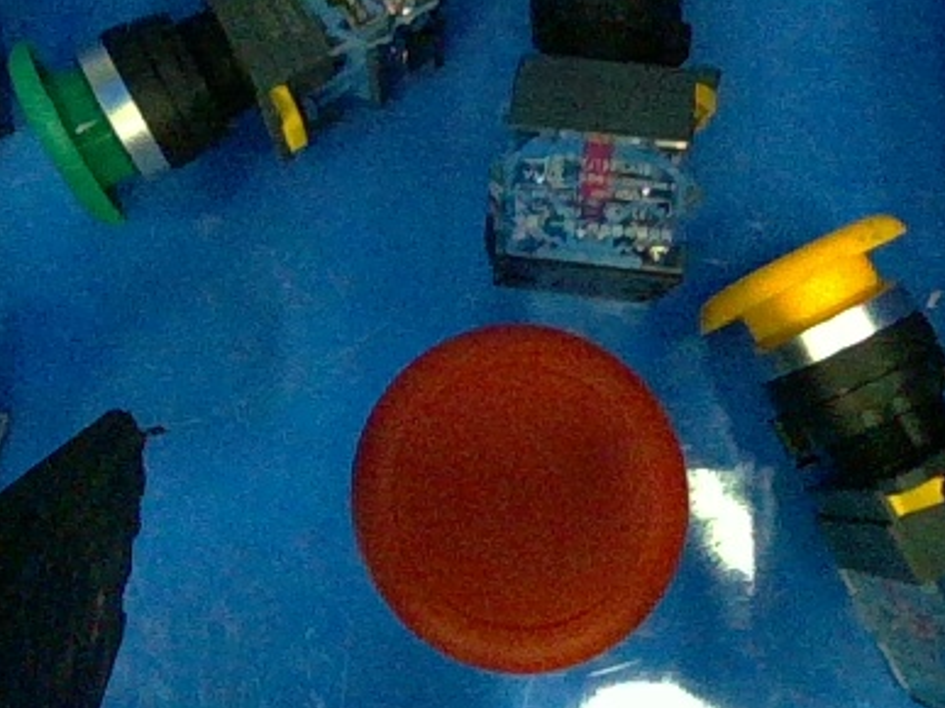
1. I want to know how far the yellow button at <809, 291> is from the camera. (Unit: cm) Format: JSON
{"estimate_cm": 16.1}
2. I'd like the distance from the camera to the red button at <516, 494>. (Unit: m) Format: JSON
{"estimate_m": 0.110}
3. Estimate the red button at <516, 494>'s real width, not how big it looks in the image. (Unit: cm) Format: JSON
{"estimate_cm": 3.8}
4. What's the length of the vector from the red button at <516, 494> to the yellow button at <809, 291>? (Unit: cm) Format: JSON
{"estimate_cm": 7.5}
